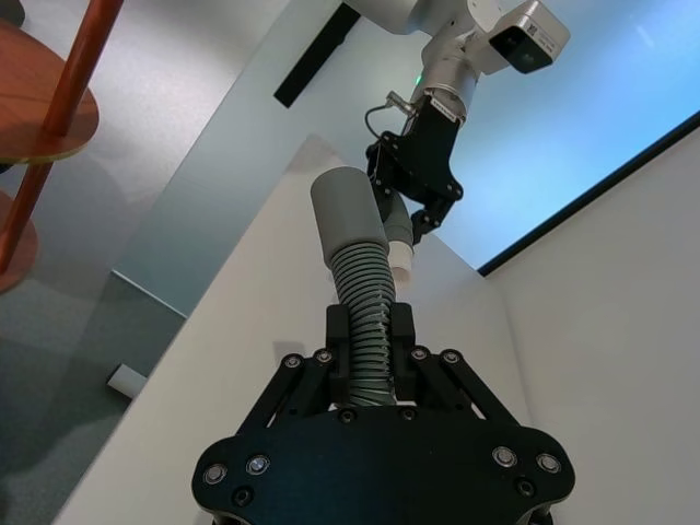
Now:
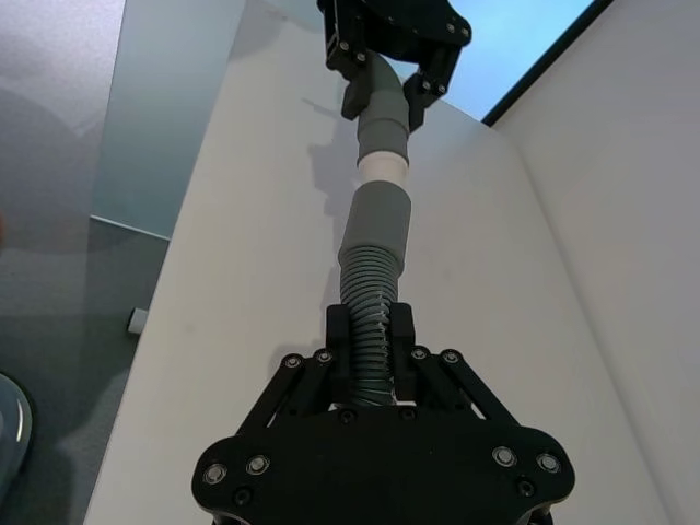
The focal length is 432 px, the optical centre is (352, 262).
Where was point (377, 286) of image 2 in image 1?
moved
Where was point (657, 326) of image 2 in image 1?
[599, 476]
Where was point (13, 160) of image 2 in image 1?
[67, 207]
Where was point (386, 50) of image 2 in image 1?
[404, 191]
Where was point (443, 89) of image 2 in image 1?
[437, 223]
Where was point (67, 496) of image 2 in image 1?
out of view
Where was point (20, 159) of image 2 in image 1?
[73, 207]
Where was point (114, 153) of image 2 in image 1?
[157, 221]
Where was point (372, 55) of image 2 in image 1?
[394, 192]
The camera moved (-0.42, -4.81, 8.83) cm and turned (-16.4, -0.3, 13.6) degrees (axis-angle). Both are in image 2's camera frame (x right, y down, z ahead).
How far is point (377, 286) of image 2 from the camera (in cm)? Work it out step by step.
Same point in image 1: it moved, so can't triangulate
Estimated depth ≈ 17.4 cm
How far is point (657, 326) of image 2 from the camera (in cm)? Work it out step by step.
Same point in image 1: (599, 476)
Lens distortion: small
Without the rotation = (599, 476) rotated by (16.4, 0.3, -13.6) degrees = (610, 282)
Shift in x = 610 − 657 = -47 px
Pixels from centre = 610 − 352 = 258 px
Depth = (focal length × move right − pixels from centre × move ahead) ÷ shift = (432 × (-0.42) − 258 × 8.83) ÷ (-47) = (-181.44 − 2278.14) ÷ (-47) = -2459.58 ÷ (-47) = 52.3 cm
